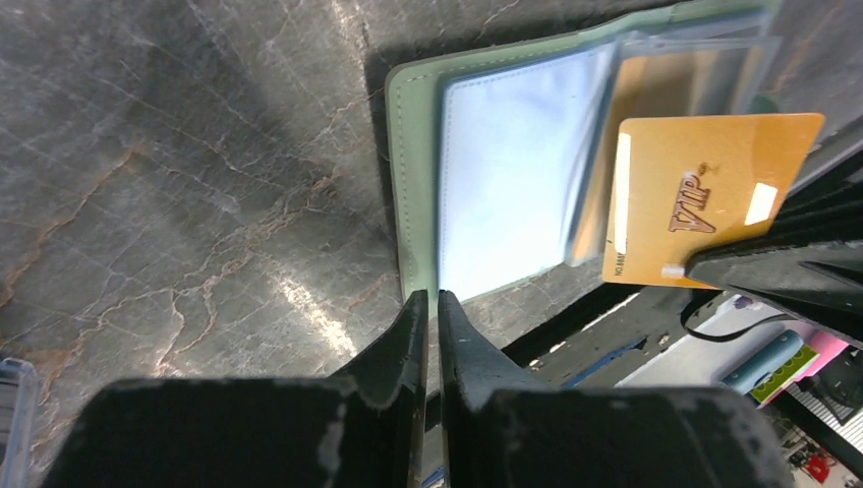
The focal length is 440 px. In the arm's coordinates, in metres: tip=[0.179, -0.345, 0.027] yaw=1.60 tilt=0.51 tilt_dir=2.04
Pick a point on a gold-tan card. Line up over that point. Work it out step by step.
Gold-tan card: at (705, 168)
Spot straight below the gripper: (413, 272)
Offset right in the image ~ 0.091 m
Offset up in the image ~ 0.038 m
Image right, in the arm's axes = (cos(yaw), sin(yaw)) = (cos(1.60), sin(1.60)) = (-0.029, 1.000)
Image up, in the arm's axes = (-sin(yaw), cos(yaw)) = (-1.000, -0.029)
Move = offset right * image right + offset up * image up = 0.091 * (-0.029, 1.000) + 0.038 * (-1.000, -0.029) = (-0.041, 0.090) m
Goal = tip + move = (0.179, -0.345) + (-0.041, 0.090) = (0.138, -0.255) m
Length of the move = sqrt((-0.041)**2 + 0.090**2) = 0.099 m
Lined up before moving (within 0.02 m)? 0.099 >= 0.02, so no
